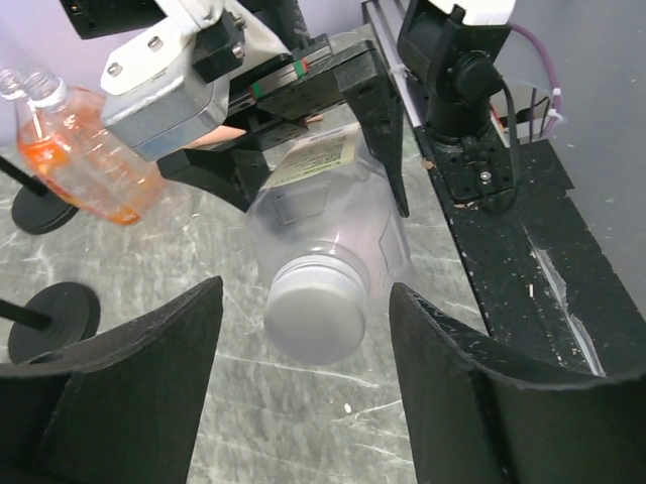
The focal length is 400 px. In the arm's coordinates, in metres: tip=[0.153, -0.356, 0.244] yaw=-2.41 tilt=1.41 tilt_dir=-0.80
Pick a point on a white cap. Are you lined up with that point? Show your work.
White cap: at (317, 303)
Where the gripper would land if lowered vertically: (306, 291)
Gap right in the image ≈ 0.005 m
Gap up in the image ≈ -0.005 m
Image right, in the arm's axes = (cos(yaw), sin(yaw)) = (cos(-2.41), sin(-2.41)) = (-0.744, -0.668)
Image up, in the arm's axes = (-sin(yaw), cos(yaw)) = (0.668, -0.744)
Move = gap right * image right + gap up * image up = 0.005 * (-0.744, -0.668) + (-0.005) * (0.668, -0.744) = (-0.007, 0.000) m
Goal = tip + move = (0.153, -0.356) + (-0.007, 0.000) = (0.146, -0.356) m
Length of the move = sqrt((-0.007)^2 + 0.000^2) = 0.007 m
Lined up (within 0.02 m)? 0.007 < 0.02, so yes
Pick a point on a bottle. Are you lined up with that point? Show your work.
Bottle: at (326, 227)
Where the gripper would land if lowered vertically: (306, 291)
Gap right in the image ≈ 0.005 m
Gap up in the image ≈ 0.031 m
Image right, in the arm's axes = (cos(yaw), sin(yaw)) = (cos(-2.41), sin(-2.41)) = (-0.744, -0.668)
Image up, in the arm's axes = (-sin(yaw), cos(yaw)) = (0.668, -0.744)
Move = gap right * image right + gap up * image up = 0.005 * (-0.744, -0.668) + 0.031 * (0.668, -0.744) = (0.017, -0.026) m
Goal = tip + move = (0.153, -0.356) + (0.017, -0.026) = (0.170, -0.382) m
Length of the move = sqrt(0.017^2 + (-0.026)^2) = 0.031 m
Lined up (within 0.02 m)? 0.031 >= 0.02, so no
